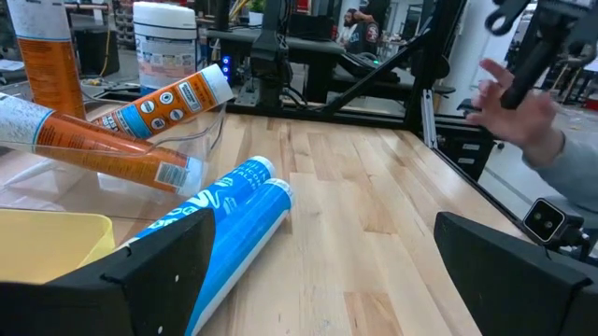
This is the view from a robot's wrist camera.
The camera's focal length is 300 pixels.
<question>Work out how much the end effector should move sideways and vertically to point at the orange label located at column 49, row 56.
(1) left by 296 millimetres and up by 62 millimetres
(2) left by 296 millimetres and down by 62 millimetres
(3) right by 296 millimetres and down by 62 millimetres
(4) right by 296 millimetres and up by 62 millimetres</question>
<answer>(1)</answer>
<question>How far forward until the jaws are level with the orange label located at column 49, row 56?
(1) 264 millimetres
(2) 523 millimetres
(3) 1036 millimetres</question>
<answer>(1)</answer>
